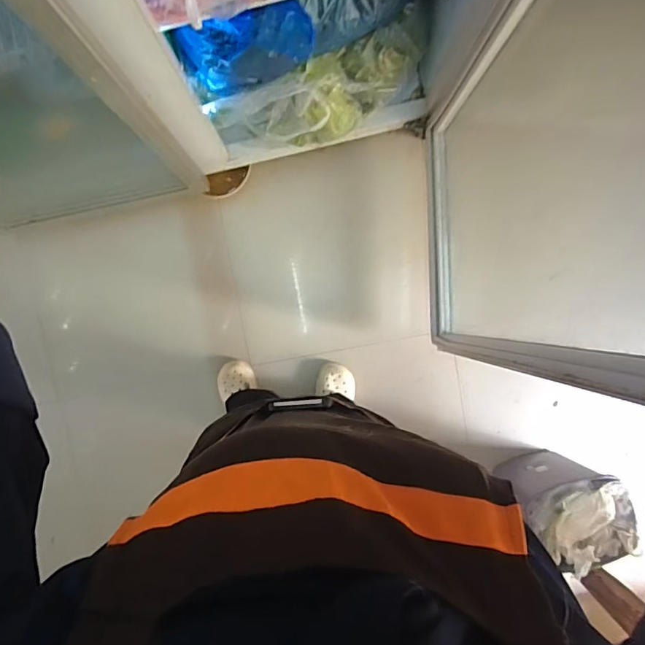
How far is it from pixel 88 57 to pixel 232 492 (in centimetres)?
60.4

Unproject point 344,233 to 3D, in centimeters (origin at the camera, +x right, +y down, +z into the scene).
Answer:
(6.0, -25.4, 138.1)

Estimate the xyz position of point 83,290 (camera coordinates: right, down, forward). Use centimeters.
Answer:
(-71.8, -9.4, 136.3)

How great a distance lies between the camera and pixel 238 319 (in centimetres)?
142.4

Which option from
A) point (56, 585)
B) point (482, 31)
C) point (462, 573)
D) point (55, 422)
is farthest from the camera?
point (55, 422)

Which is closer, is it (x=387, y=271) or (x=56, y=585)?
(x=56, y=585)

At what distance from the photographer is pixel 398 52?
106.8cm

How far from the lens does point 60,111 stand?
0.97 meters

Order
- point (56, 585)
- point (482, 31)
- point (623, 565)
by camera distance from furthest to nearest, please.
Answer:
point (623, 565)
point (482, 31)
point (56, 585)

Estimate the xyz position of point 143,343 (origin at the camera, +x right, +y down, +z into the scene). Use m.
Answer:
(-0.570, 0.070, 1.436)

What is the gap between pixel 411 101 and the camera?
47.53 inches

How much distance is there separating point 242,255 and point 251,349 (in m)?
0.29

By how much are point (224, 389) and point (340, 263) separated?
51.1cm

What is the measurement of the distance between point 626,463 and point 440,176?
41.75 inches

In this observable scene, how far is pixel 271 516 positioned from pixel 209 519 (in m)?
0.04

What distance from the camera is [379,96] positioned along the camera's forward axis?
1.14 m

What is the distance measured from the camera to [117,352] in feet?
4.68

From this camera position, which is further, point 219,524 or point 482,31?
point 482,31

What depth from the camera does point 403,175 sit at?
52.49 inches

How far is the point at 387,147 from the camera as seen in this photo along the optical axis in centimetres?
134.8

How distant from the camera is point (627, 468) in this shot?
1.44 metres

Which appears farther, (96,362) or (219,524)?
(96,362)

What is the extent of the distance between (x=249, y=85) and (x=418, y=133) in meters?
0.53
